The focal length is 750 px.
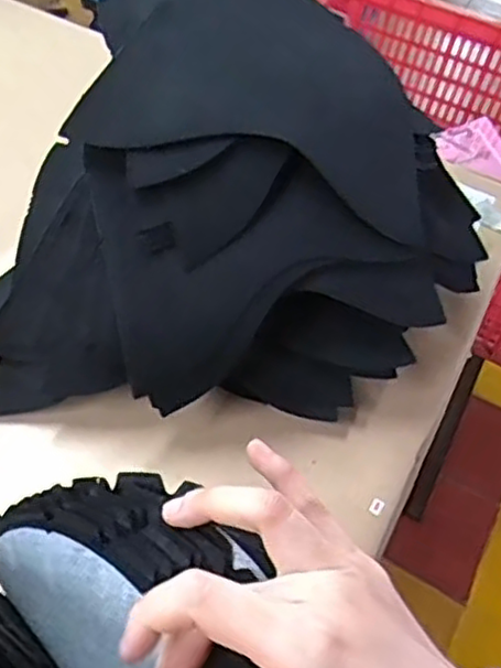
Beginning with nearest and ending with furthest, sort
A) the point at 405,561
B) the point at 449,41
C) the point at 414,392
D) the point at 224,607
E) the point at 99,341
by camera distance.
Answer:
the point at 224,607, the point at 99,341, the point at 414,392, the point at 449,41, the point at 405,561

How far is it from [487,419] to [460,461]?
0.112 metres

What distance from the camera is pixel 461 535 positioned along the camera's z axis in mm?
1389

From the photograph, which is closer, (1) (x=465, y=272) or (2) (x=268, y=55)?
(2) (x=268, y=55)

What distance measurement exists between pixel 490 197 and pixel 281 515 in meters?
0.514

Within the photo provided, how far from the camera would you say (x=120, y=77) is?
1.653 feet

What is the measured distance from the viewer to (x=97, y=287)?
49.5 cm

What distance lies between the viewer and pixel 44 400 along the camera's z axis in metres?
0.526

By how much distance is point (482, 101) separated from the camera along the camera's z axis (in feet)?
3.740

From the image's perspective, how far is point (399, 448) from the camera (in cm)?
56.1

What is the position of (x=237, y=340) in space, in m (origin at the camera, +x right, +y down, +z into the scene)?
(-0.009, 0.004, 0.502)

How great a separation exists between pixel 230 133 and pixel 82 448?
0.243 metres

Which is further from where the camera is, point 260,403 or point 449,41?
point 449,41

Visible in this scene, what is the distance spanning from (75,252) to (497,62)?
0.826 metres

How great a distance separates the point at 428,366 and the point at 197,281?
0.214 meters

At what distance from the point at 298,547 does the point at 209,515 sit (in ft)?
0.119

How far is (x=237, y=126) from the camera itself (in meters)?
0.499

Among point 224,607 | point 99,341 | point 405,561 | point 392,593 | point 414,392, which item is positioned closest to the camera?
point 224,607

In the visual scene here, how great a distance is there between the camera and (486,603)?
4.122 ft

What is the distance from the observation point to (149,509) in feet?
1.021

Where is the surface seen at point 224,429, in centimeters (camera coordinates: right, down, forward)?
(-1.9, 6.8, 54.2)

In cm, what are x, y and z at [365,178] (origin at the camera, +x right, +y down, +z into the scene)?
(7.7, -10.6, 51.1)

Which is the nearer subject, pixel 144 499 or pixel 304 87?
pixel 144 499
